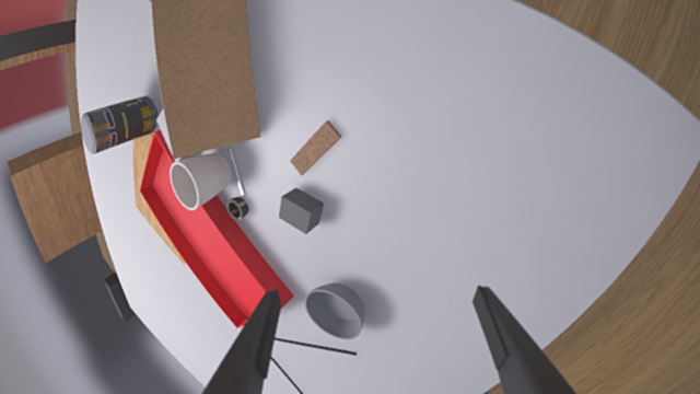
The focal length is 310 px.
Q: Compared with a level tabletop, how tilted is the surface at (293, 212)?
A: About 0°
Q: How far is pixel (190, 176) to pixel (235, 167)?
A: About 7.3 cm
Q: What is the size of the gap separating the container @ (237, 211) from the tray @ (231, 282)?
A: About 1.7 cm
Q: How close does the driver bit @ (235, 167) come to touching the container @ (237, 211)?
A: About 0.8 cm
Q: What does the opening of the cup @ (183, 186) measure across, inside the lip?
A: About 5.8 cm
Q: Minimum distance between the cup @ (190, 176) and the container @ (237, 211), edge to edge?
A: About 1.6 cm
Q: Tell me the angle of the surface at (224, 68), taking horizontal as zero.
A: About 63°
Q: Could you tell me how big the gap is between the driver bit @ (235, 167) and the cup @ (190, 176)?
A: About 1.2 cm
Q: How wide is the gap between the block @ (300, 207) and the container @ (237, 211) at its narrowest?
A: About 7.7 cm
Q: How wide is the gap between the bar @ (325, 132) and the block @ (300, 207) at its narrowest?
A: About 2.0 cm
